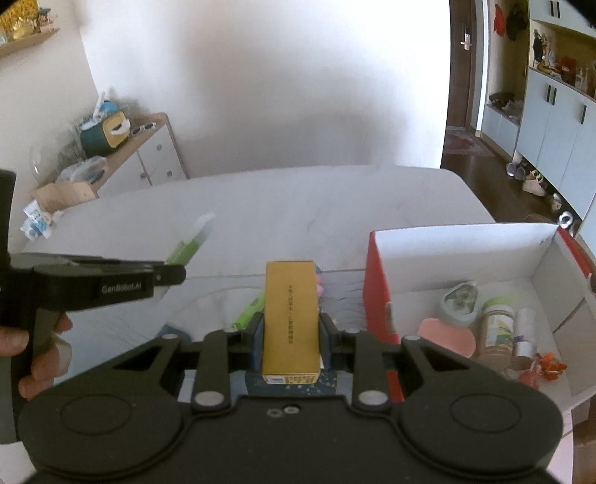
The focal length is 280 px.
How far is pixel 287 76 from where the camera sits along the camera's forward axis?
92.6 centimetres

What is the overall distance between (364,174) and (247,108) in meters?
0.758

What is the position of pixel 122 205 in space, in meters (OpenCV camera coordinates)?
(-0.417, -0.124, 0.584)

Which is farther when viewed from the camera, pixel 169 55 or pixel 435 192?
pixel 169 55

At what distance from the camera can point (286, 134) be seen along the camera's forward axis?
43.86 inches

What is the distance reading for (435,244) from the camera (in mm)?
266

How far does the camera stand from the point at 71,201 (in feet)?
2.157

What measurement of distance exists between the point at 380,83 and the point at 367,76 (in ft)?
0.209

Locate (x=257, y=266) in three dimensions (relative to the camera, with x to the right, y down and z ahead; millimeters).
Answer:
(-49, 14, 392)

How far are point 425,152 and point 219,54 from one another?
3.274 ft

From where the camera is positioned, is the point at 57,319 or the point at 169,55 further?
the point at 169,55

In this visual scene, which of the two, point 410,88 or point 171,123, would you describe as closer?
point 410,88

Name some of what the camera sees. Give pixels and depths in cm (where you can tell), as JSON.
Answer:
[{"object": "yellow rectangular box", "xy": [291, 317], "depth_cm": 13.2}, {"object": "green tube", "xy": [250, 311]}, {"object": "wooden dresser", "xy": [149, 156], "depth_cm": 93.2}, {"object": "pen", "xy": [192, 242], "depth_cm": 25.7}, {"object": "red box", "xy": [376, 294]}]

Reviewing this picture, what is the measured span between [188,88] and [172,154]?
12.24 inches

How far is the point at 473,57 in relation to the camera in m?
1.723

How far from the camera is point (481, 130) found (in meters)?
2.136

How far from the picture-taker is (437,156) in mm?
1133

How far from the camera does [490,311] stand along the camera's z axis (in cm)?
24.4
